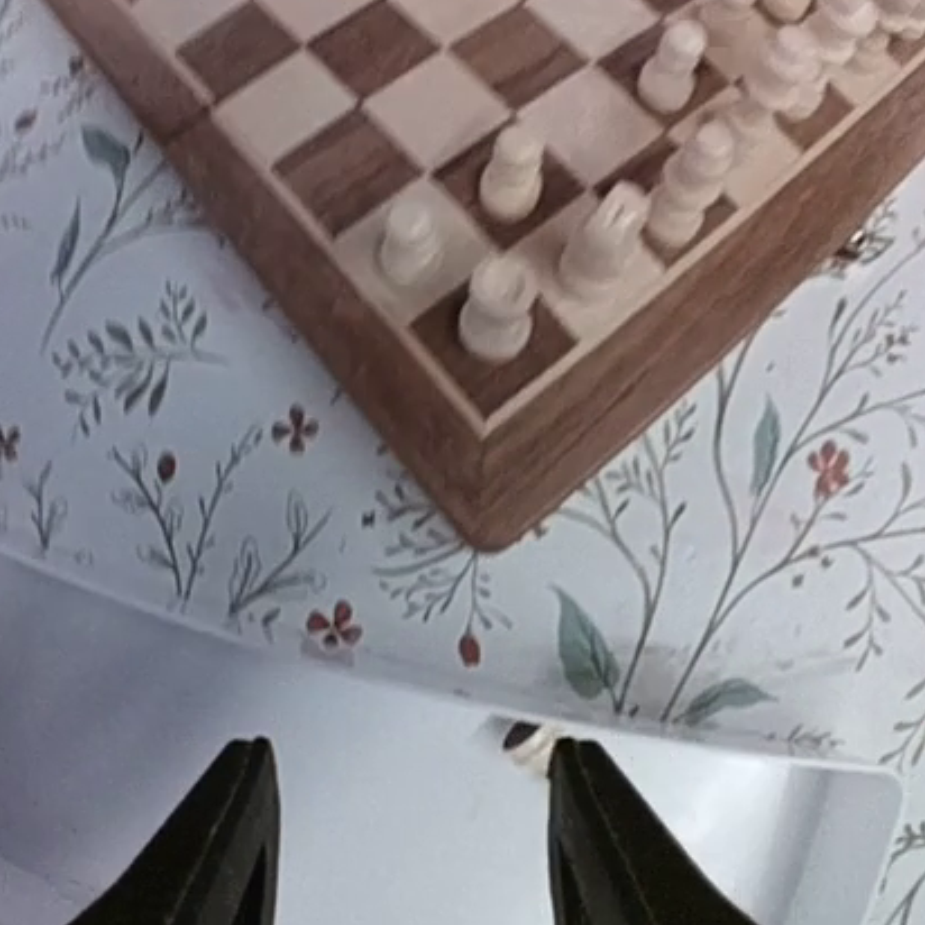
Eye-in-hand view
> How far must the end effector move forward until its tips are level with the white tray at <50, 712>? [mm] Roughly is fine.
approx. 68 millimeters
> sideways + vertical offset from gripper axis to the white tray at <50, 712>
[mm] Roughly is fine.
left 104 millimeters / down 79 millimeters
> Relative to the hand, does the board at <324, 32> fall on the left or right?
left
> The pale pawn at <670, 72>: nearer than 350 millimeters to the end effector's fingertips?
yes
